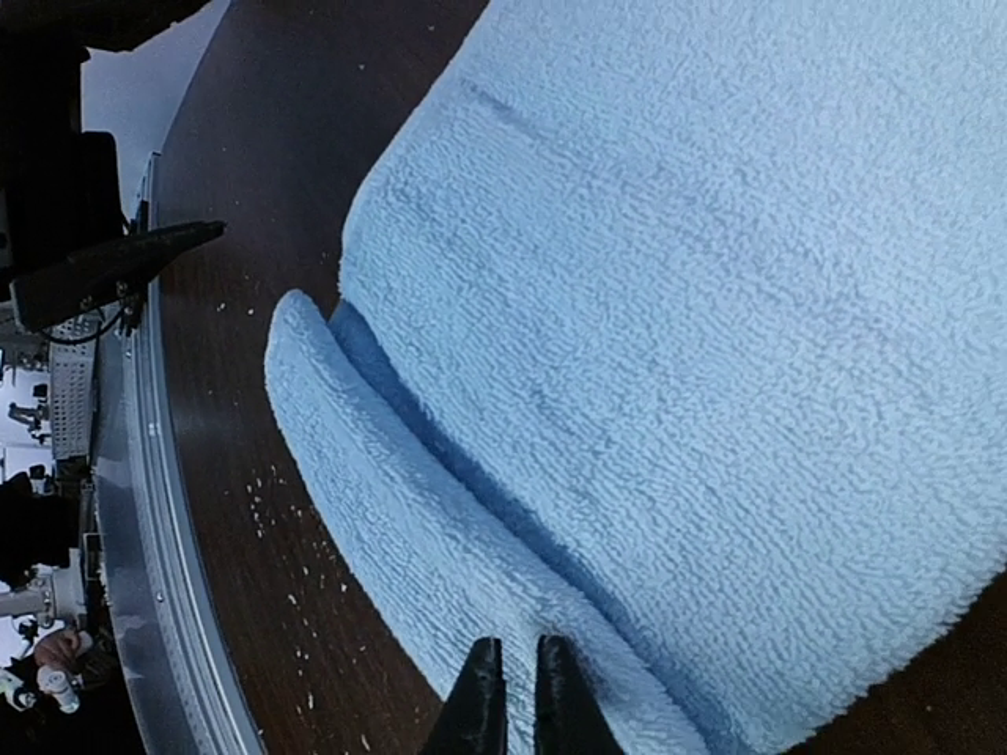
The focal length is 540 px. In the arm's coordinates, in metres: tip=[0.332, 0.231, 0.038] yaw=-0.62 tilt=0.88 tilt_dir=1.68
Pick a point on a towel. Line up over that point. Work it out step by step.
Towel: at (649, 392)
Spot straight below the gripper: (571, 637)
Offset right in the picture ≈ 0.021 m
Offset up in the picture ≈ 0.051 m
Picture right, in the arm's axes = (cos(yaw), sin(yaw)) = (cos(-0.62), sin(-0.62)) = (0.814, -0.581)
Picture up, in the arm's axes = (-sin(yaw), cos(yaw)) = (0.581, 0.814)
Move = offset right × picture right + offset up × picture up = 0.021 × (0.814, -0.581) + 0.051 × (0.581, 0.814) = (0.047, 0.029) m
New position = tip + move = (0.332, 0.231) + (0.047, 0.029) = (0.379, 0.260) m
Distance to move = √(0.047² + 0.029²) = 0.055 m
Already lined up (within 0.02 m)? 0.055 ≥ 0.02, so no
